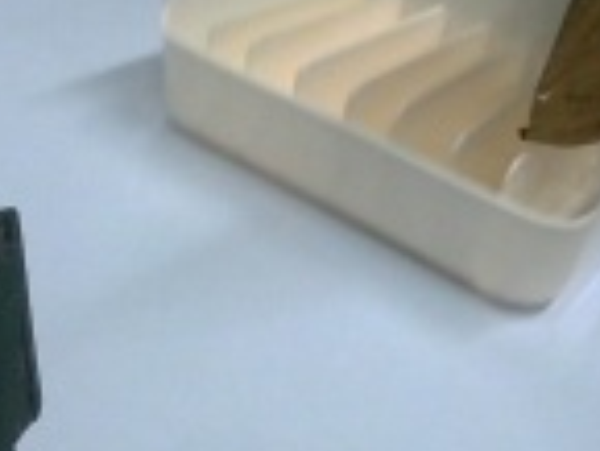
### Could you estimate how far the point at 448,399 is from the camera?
32 centimetres

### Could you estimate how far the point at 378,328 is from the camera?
35 centimetres

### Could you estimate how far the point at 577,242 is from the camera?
34 centimetres

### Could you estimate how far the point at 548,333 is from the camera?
36 centimetres

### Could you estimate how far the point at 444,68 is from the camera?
42 centimetres

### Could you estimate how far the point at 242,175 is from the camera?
42 centimetres

